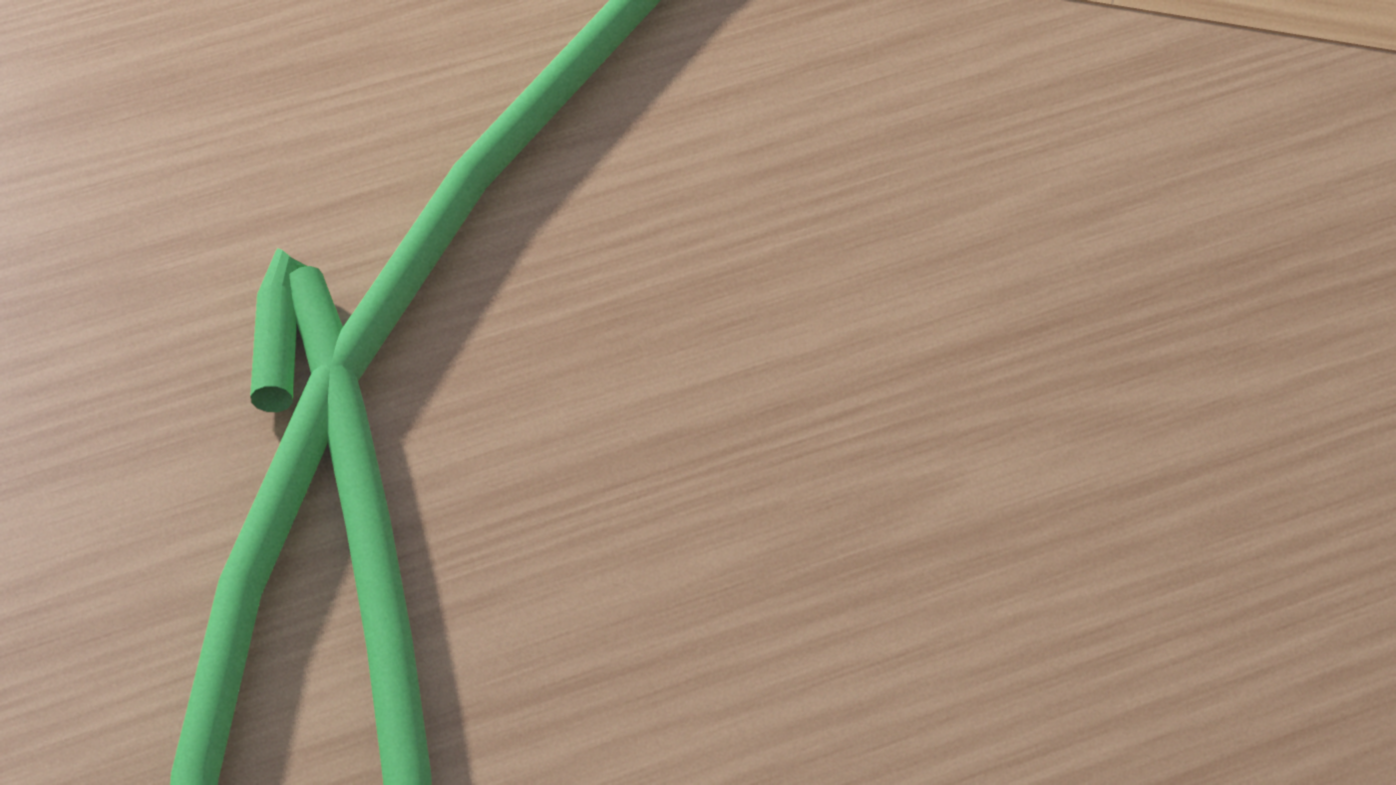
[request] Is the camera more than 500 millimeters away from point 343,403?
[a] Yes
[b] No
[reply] [b]
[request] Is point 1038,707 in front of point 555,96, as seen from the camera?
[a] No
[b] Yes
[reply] [b]
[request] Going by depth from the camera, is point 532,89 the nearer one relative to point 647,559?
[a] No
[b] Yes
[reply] [a]
